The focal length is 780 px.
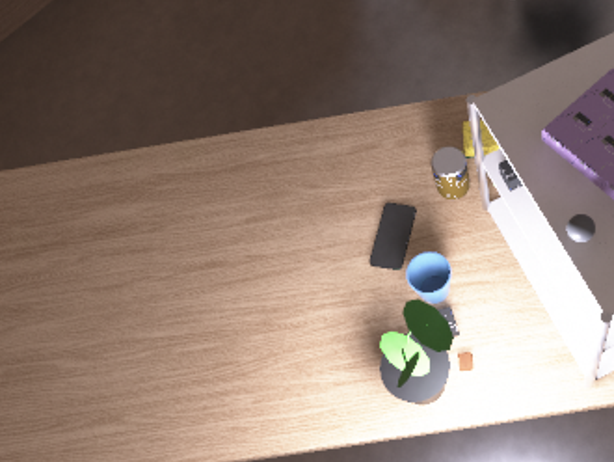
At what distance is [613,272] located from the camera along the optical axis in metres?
1.09

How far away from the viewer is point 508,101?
1262 millimetres

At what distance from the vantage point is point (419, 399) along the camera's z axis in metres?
1.39

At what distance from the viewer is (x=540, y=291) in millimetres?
1519

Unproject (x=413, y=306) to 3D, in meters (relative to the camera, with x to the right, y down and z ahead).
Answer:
(0.165, 0.116, 1.183)

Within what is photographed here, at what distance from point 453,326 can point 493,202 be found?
0.977 ft

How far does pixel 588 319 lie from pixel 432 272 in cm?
39.3

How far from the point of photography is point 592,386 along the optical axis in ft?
4.64

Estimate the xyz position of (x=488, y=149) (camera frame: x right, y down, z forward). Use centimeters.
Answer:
(39.6, -17.6, 166.0)

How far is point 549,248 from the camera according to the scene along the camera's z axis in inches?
52.90

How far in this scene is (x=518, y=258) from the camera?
1561mm

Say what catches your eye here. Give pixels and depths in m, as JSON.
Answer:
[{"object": "phone", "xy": [393, 235], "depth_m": 1.659}, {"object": "can", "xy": [451, 172], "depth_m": 1.571}, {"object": "cup", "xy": [430, 276], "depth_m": 1.602}]

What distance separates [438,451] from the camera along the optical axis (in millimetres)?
2205
